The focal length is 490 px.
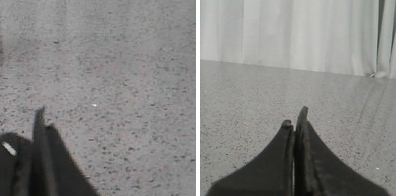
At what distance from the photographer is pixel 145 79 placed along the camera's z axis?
36.8cm

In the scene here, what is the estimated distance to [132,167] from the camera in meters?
0.278

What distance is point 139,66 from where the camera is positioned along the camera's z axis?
38.9 centimetres

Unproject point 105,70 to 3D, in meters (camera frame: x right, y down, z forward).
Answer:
(0.006, -0.021, 0.380)

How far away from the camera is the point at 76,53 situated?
0.410 meters

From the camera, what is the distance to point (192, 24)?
47.0 centimetres

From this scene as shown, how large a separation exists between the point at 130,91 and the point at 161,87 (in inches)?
0.91

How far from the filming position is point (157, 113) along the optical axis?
32.8 cm

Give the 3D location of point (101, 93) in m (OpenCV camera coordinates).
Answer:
(0.002, -0.003, 0.349)

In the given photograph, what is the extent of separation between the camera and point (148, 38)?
0.440 m

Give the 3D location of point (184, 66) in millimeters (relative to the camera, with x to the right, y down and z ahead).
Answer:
(66, -25, 390)

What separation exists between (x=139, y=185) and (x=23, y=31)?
0.764 feet

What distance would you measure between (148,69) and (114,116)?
0.244ft

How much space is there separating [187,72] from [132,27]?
10.2 cm

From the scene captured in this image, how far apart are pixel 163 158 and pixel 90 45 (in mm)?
165

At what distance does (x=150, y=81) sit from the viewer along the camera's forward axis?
1.204 feet

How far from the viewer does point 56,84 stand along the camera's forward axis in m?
0.359
